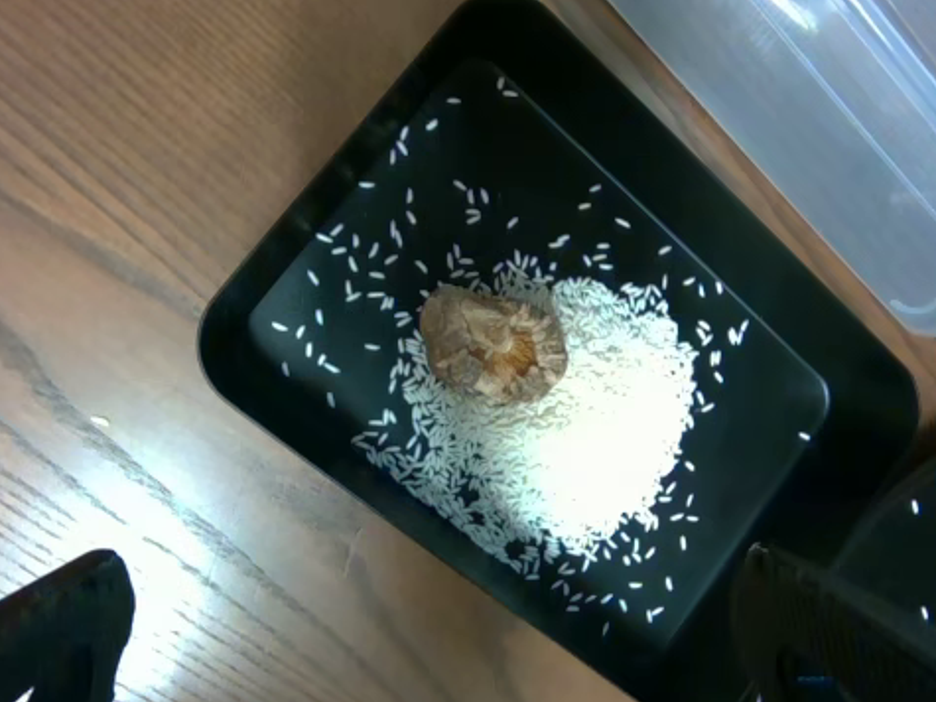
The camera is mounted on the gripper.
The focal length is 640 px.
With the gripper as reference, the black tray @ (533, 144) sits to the right.
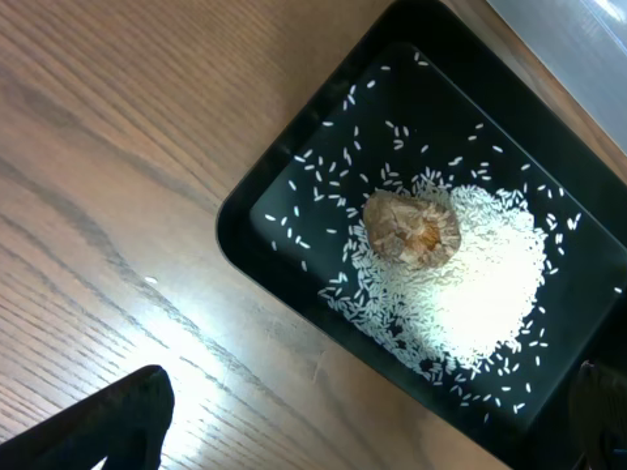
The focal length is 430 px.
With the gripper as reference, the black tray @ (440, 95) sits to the right.
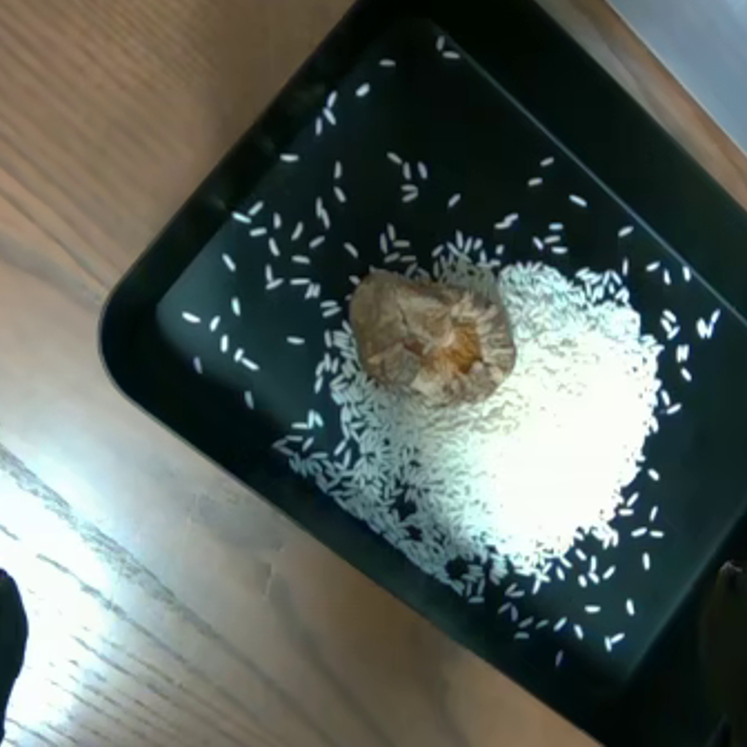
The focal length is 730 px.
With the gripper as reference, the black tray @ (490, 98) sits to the right.
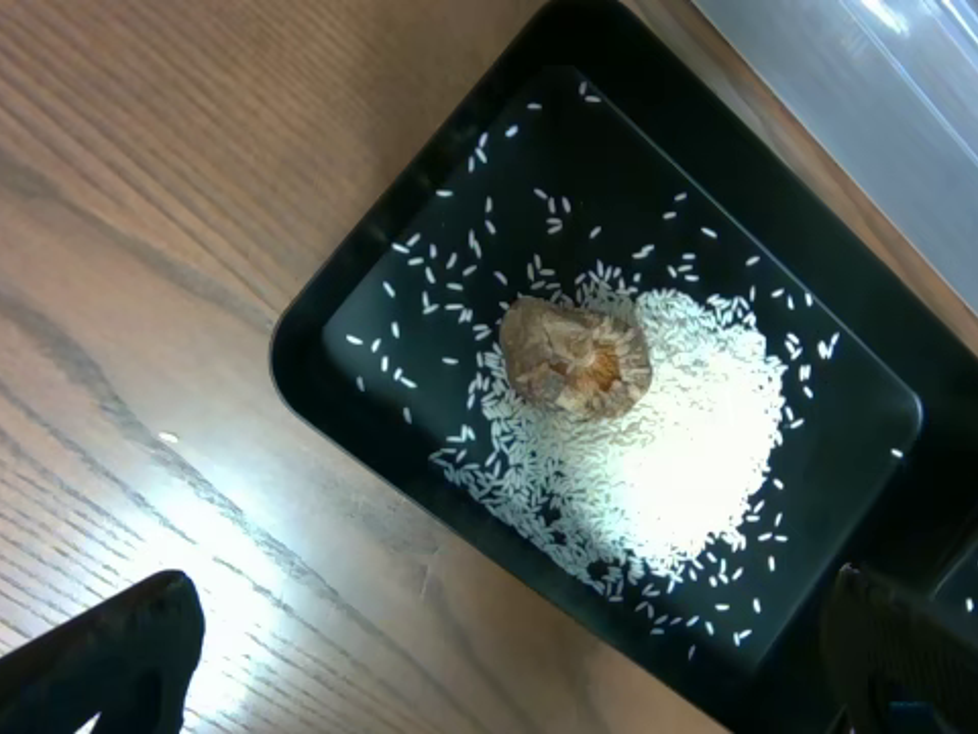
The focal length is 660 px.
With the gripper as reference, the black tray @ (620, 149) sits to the right.
